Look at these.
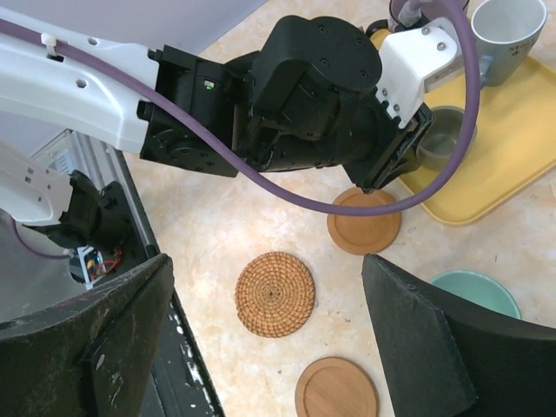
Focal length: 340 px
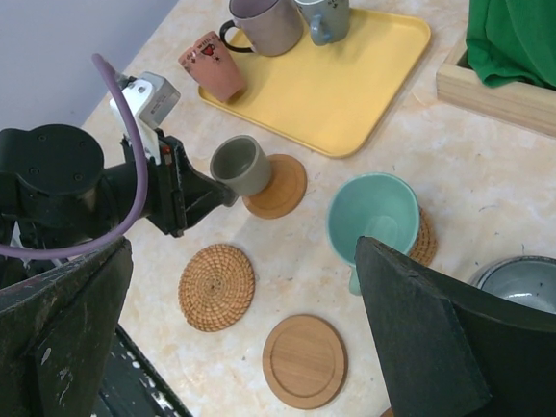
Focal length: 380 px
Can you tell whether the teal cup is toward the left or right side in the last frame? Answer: right
